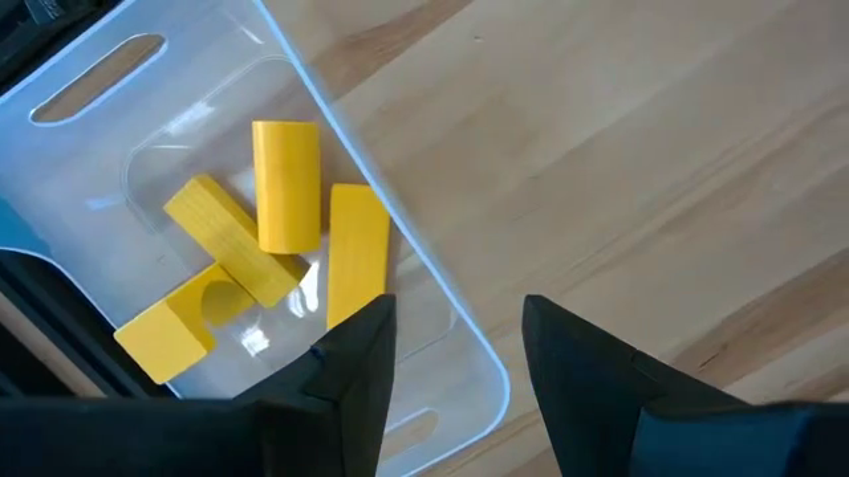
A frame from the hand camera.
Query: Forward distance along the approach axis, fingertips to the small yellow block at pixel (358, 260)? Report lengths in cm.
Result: 11
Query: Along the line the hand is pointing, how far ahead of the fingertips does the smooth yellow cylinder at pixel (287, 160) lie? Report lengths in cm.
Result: 10
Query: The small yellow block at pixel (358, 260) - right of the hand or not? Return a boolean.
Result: false
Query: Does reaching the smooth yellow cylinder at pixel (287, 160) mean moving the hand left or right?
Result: left
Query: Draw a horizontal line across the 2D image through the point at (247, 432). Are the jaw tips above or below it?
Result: above
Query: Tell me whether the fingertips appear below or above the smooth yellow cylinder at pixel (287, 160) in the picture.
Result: below
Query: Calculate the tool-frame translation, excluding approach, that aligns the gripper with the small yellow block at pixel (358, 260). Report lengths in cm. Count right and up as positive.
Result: (-5, -3)
